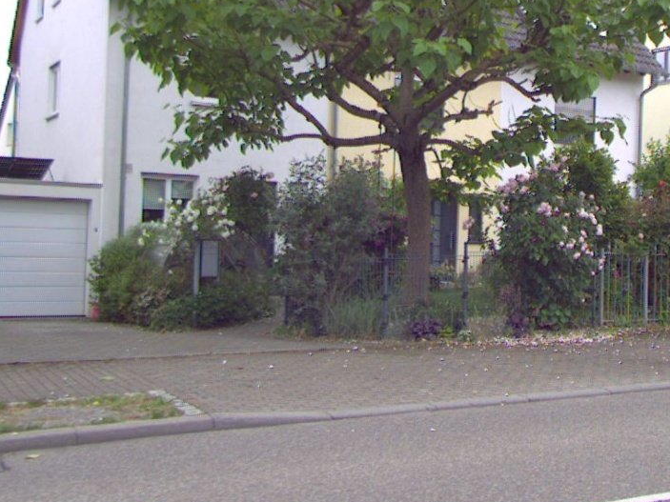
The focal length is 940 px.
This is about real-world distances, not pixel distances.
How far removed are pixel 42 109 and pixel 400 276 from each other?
1318 cm

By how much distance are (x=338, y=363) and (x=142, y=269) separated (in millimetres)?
7722

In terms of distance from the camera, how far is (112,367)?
8.97 metres

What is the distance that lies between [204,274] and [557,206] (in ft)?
19.5

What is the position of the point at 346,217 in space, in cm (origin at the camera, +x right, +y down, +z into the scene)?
(17, -44, 1266)

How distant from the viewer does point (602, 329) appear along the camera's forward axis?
12519 mm

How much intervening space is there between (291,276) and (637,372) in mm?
5050

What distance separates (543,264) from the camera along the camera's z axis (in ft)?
41.6

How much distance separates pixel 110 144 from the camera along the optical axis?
19.1m

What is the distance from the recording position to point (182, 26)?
522 inches

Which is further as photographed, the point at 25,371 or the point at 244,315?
the point at 244,315

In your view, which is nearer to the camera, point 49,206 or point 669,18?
point 669,18

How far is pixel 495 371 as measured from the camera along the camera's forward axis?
924cm

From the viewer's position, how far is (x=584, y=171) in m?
16.1

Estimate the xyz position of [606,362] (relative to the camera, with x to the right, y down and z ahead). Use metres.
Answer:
(2.95, 1.16, 9.99)

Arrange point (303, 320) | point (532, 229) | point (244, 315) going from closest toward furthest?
point (532, 229) → point (303, 320) → point (244, 315)

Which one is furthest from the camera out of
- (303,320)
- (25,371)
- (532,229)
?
(303,320)

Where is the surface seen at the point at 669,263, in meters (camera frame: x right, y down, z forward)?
(5.27, 0.19, 14.45)

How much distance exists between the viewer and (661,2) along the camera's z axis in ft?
39.6

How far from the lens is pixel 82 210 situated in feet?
62.5

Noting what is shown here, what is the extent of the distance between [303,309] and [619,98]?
50.5 feet

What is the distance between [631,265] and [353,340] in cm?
594

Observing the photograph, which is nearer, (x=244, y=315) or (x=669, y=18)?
(x=669, y=18)
